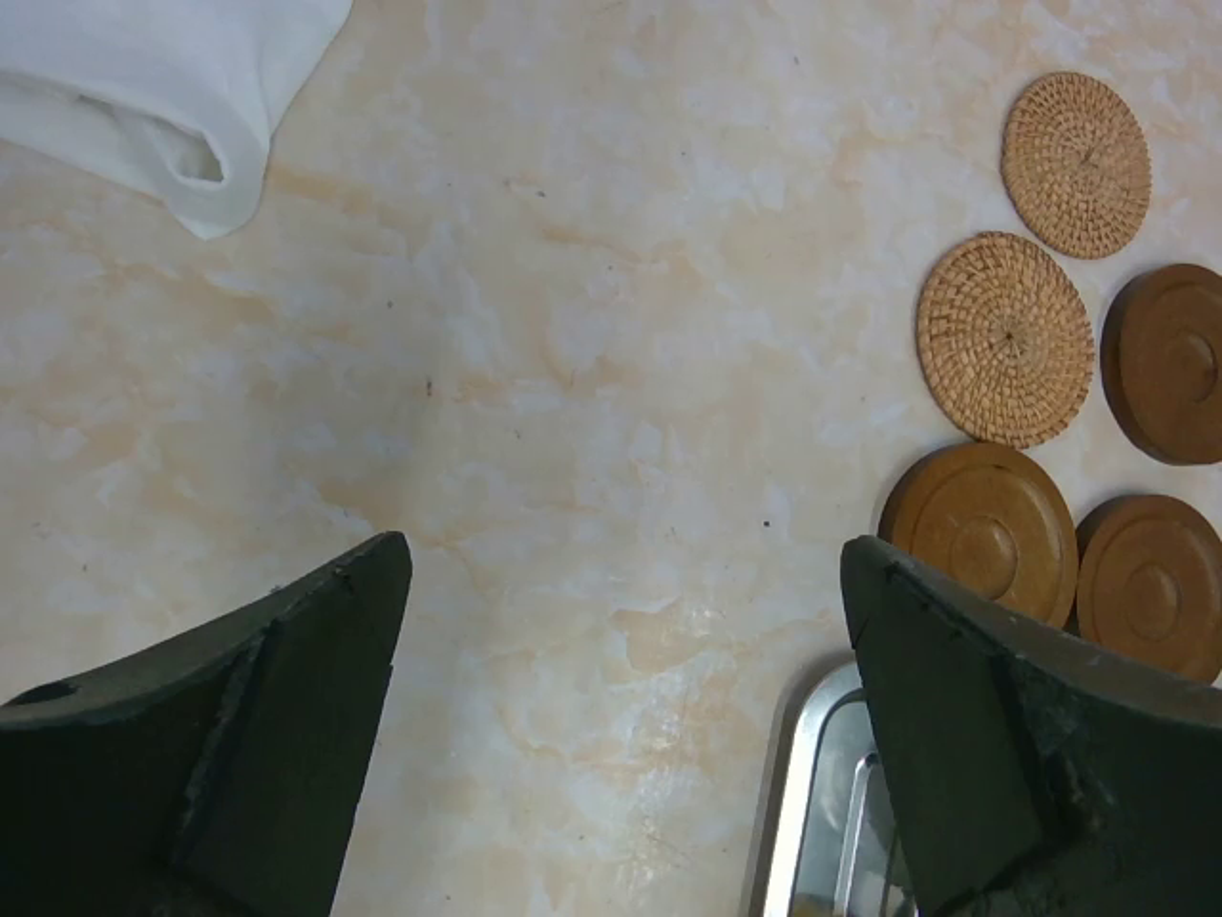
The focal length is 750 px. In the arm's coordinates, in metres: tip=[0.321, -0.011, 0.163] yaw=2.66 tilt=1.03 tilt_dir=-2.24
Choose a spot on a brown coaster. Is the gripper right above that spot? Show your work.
Brown coaster: pixel (1075, 157)
Going straight down, the gripper lands at: (517, 557)
Gap right in the picture ≈ 0.288 m
Gap up in the picture ≈ 0.208 m
Picture right, in the arm's axes = (cos(yaw), sin(yaw)) = (cos(2.66), sin(2.66)) = (-0.886, 0.463)
Picture up, in the arm's axes = (-sin(yaw), cos(yaw)) = (-0.463, -0.886)
Move = gap right * picture right + gap up * picture up = 0.288 * (-0.886, 0.463) + 0.208 * (-0.463, -0.886) = (-0.351, -0.051) m
Goal = tip + move = (0.321, -0.011) + (-0.351, -0.051) = (-0.030, -0.062) m
Length of the move = sqrt((-0.351)^2 + (-0.051)^2) = 0.355 m
Lined up (within 0.02 m)? 0.355 >= 0.02, so no
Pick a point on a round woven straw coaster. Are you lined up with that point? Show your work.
Round woven straw coaster: pixel (1003, 325)
Going straight down, the gripper lands at: (517, 557)
Gap right in the picture ≈ 0.235 m
Gap up in the picture ≈ 0.113 m
Picture right, in the arm's axes = (cos(yaw), sin(yaw)) = (cos(2.66), sin(2.66)) = (-0.886, 0.463)
Picture up, in the arm's axes = (-sin(yaw), cos(yaw)) = (-0.463, -0.886)
Move = gap right * picture right + gap up * picture up = 0.235 * (-0.886, 0.463) + 0.113 * (-0.463, -0.886) = (-0.261, 0.009) m
Goal = tip + move = (0.321, -0.011) + (-0.261, 0.009) = (0.060, -0.002) m
Length of the move = sqrt((-0.261)^2 + 0.009^2) = 0.261 m
Lined up (within 0.02 m)? 0.261 >= 0.02, so no
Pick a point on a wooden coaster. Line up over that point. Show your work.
Wooden coaster: pixel (974, 511)
Going straight down, the gripper lands at: (517, 557)
Gap right in the picture ≈ 0.212 m
Gap up in the picture ≈ 0.022 m
Picture right, in the arm's axes = (cos(yaw), sin(yaw)) = (cos(2.66), sin(2.66)) = (-0.886, 0.463)
Picture up, in the arm's axes = (-sin(yaw), cos(yaw)) = (-0.463, -0.886)
Move = gap right * picture right + gap up * picture up = 0.212 * (-0.886, 0.463) + 0.022 * (-0.463, -0.886) = (-0.198, 0.079) m
Goal = tip + move = (0.321, -0.011) + (-0.198, 0.079) = (0.123, 0.068) m
Length of the move = sqrt((-0.198)^2 + 0.079^2) = 0.213 m
Already lined up (within 0.02 m)? 0.213 >= 0.02, so no
